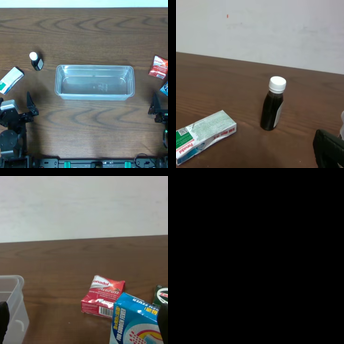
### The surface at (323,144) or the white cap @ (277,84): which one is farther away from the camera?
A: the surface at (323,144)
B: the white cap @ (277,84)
B

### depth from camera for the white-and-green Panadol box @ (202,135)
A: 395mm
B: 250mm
B

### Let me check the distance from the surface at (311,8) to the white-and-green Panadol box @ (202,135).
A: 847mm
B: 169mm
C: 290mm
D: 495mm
D

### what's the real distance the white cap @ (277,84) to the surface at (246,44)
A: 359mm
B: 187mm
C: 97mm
A

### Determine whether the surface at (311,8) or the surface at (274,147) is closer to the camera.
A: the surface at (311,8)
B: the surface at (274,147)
B

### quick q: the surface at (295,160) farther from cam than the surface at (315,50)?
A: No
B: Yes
A

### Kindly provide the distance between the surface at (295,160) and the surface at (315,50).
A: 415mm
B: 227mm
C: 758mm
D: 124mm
A

